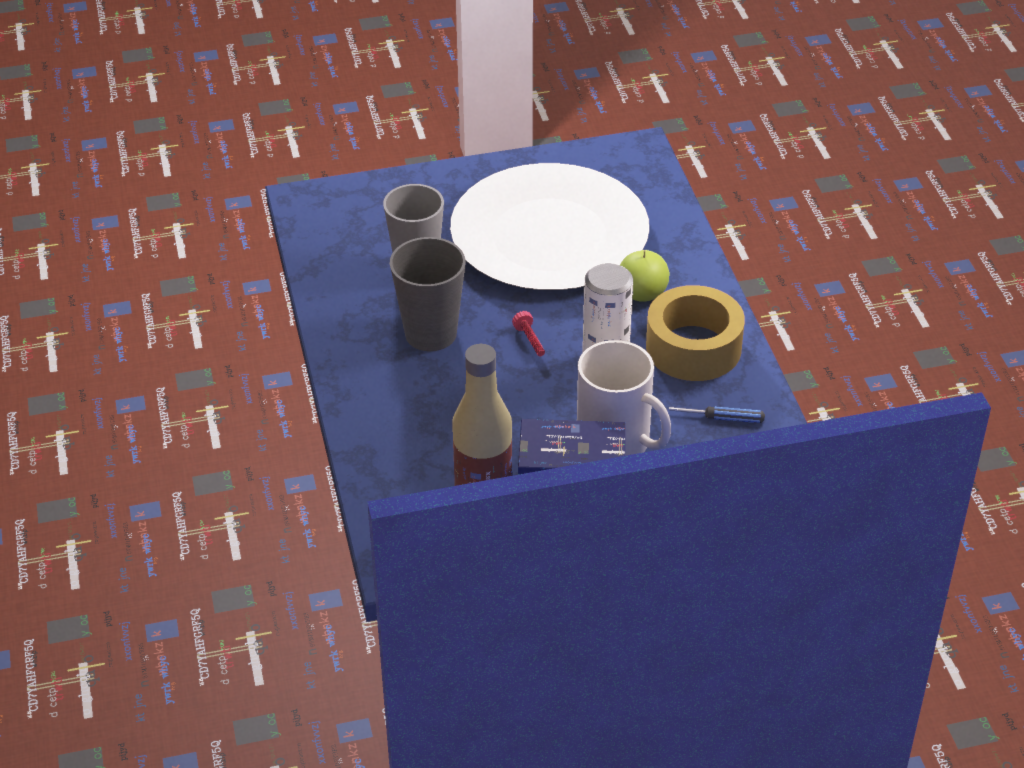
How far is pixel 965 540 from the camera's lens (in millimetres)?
3000

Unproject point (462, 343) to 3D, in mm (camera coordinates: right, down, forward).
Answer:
(-57, -47, 2248)

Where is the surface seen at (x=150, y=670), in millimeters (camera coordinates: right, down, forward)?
(-526, 417, 2827)

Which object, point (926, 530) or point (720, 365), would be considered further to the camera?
point (720, 365)

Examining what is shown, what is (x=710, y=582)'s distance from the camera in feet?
5.755

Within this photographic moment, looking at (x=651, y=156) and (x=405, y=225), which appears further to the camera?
(x=651, y=156)

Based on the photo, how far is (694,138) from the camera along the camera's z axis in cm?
374.5

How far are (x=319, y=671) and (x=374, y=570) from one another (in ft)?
3.985

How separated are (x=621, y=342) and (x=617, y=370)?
1.64 inches

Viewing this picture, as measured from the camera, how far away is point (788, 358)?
10.819 ft

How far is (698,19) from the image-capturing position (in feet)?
13.254

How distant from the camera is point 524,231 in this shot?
7.834 feet

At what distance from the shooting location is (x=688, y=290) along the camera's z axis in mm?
2240

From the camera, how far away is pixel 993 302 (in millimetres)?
3398

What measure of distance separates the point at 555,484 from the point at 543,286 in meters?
0.702

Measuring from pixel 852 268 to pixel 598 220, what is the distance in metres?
1.175

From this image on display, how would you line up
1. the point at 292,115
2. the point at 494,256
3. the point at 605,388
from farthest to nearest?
the point at 292,115
the point at 494,256
the point at 605,388
